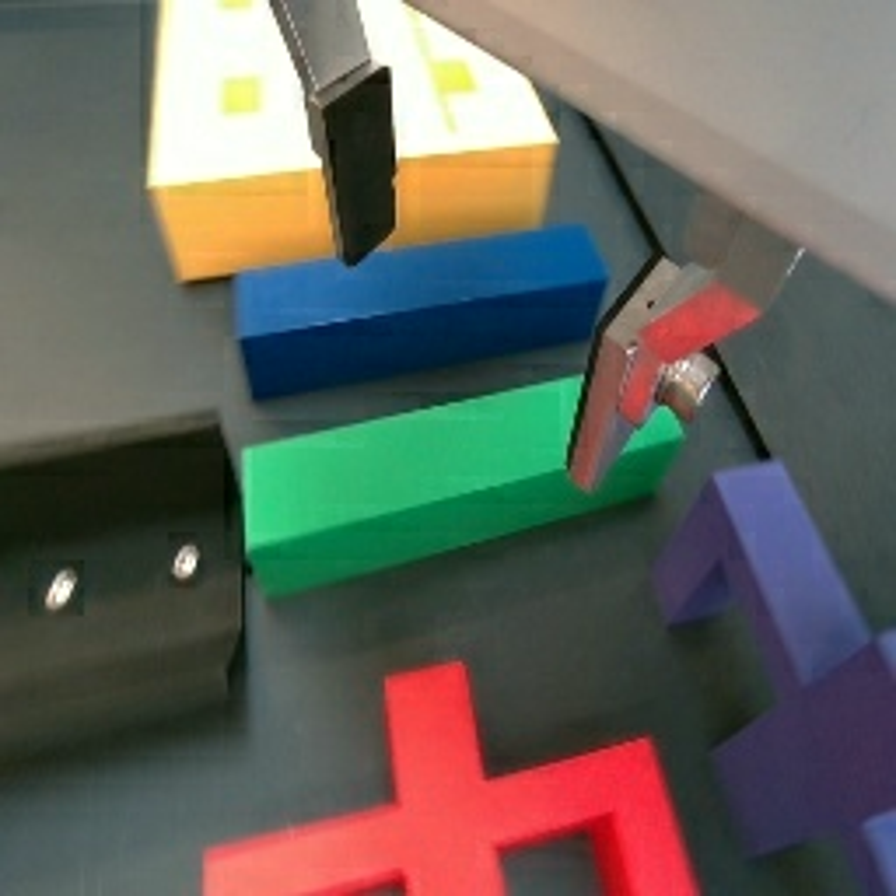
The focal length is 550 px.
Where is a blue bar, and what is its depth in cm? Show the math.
Location: (309, 323)
Edge pixels: (240, 337), (606, 276)
Size in pixels = √((606 - 240)² + (337 - 276)²) = 371 px
Real size ≈ 19.4 cm
Depth = focal length × real size / size in pixels = 550 × 19.4 / 371 = 28.8 cm
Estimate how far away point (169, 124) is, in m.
0.308
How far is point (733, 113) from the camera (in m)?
0.064
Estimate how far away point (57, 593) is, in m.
0.224
